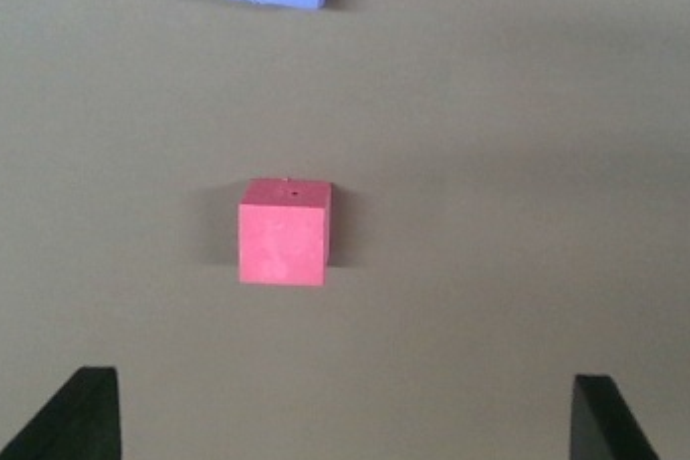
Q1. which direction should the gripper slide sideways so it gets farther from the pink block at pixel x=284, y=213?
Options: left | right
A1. right

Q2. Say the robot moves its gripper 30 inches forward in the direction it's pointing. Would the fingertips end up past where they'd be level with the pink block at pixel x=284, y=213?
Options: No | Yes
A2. Yes

